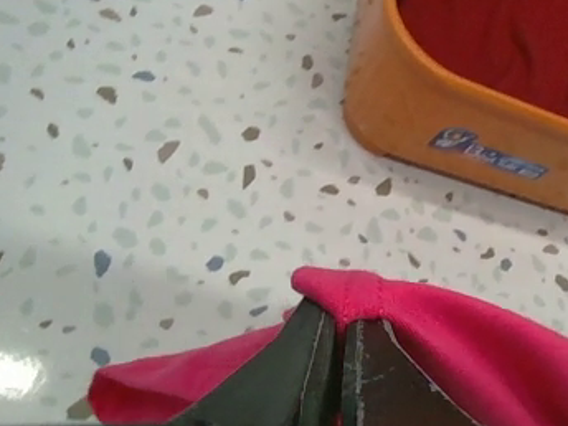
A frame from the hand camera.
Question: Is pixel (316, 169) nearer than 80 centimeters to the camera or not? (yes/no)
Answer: Yes

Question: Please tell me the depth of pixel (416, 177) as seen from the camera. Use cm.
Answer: That's 65.1 centimeters.

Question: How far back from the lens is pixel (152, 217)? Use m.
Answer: 0.560 meters.

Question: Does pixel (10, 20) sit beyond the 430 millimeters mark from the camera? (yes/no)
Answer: Yes

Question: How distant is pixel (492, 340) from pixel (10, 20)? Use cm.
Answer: Estimated: 56.8 centimeters.

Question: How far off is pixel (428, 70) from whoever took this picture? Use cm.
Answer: Around 48.9 centimeters.

